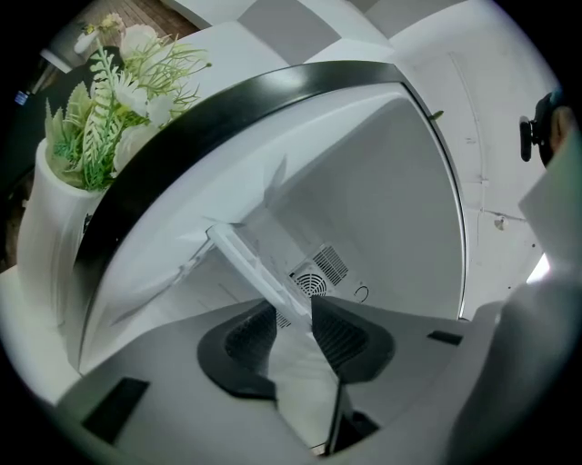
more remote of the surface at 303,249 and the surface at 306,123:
surface at 303,249
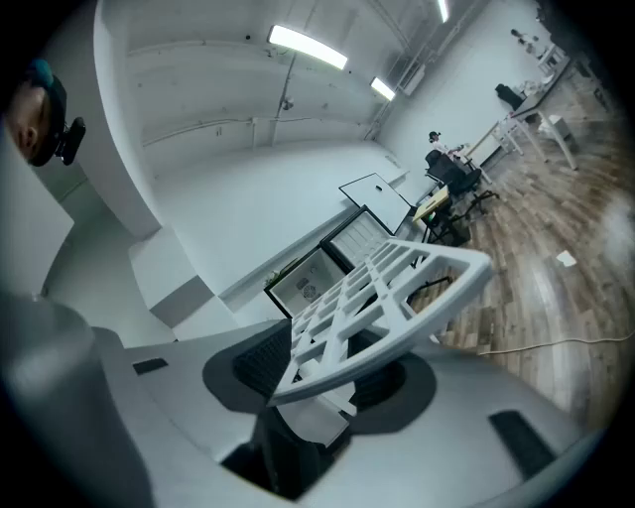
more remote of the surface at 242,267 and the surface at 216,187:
surface at 216,187
